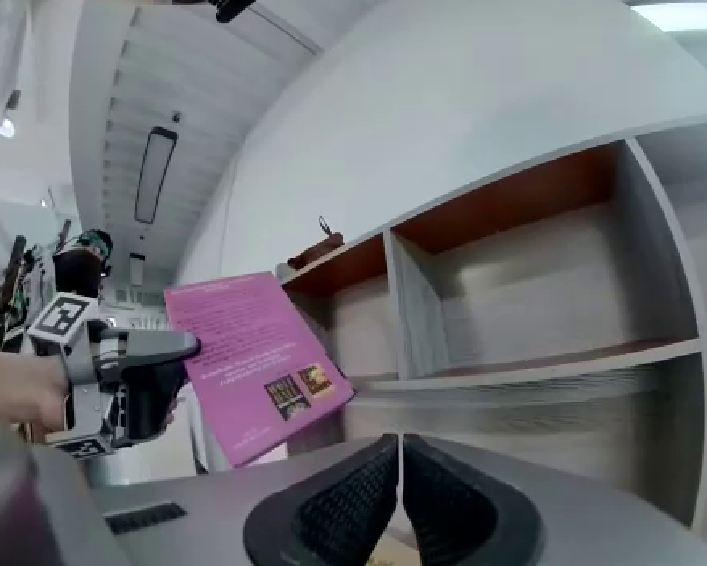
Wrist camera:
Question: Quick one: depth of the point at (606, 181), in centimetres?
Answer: 19.6cm

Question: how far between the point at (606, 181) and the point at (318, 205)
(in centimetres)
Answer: 70.5cm

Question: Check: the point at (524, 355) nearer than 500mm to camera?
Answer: yes

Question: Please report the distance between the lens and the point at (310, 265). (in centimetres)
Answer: 45.5cm

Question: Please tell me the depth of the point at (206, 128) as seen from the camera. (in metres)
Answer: 1.783m

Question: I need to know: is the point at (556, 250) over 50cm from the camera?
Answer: no

